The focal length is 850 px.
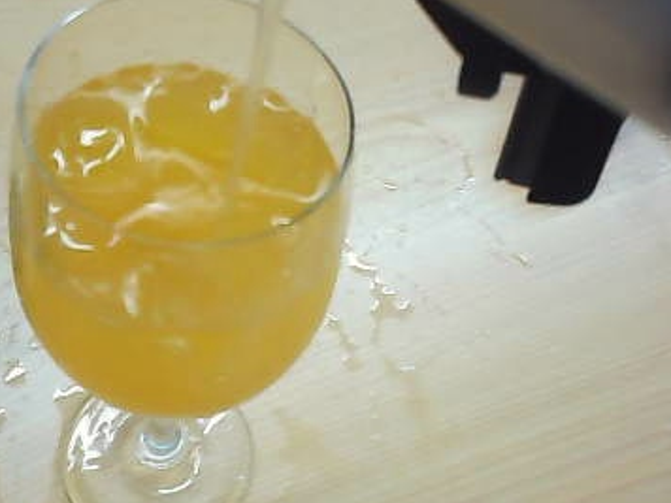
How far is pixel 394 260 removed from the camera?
39.9cm

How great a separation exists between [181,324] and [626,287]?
301mm

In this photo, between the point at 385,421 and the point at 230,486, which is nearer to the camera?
the point at 230,486

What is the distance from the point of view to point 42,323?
181 millimetres

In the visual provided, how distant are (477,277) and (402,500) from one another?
115 mm

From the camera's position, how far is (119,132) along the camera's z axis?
0.181m

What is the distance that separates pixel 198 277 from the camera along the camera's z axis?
0.528 ft

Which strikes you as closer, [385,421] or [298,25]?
[385,421]

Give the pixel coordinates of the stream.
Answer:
(272, 4)

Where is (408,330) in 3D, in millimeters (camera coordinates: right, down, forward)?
(32, 35, 381)

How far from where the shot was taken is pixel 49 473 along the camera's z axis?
1.026 feet

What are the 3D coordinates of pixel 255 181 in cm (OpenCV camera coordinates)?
(-1.7, -1.5, 18.5)

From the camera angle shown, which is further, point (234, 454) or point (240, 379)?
point (234, 454)

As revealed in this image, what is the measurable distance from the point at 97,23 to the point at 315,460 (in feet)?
0.702

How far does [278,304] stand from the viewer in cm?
17.6

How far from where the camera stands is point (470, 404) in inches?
14.45

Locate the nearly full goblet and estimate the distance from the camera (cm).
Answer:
(180, 223), 17.8 cm

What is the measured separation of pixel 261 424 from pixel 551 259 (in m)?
0.166

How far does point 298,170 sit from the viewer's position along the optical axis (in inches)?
7.28
